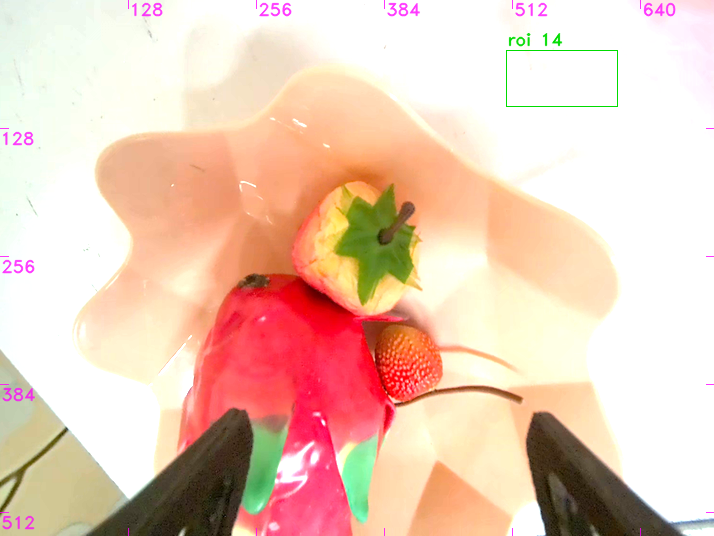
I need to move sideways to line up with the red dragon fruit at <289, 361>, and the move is 1.5 inches to the left.
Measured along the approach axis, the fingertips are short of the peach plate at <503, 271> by 2.5 inches.
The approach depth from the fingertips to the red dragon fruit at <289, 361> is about 1.1 inches.
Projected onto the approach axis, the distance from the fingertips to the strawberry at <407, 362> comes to 2.4 inches.
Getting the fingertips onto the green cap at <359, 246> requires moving 0.4 inches to the left, 1.4 inches up and 1.7 inches forward.
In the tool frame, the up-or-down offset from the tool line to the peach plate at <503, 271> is 0.5 inches up.
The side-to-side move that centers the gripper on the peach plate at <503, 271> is 2.0 inches to the right.
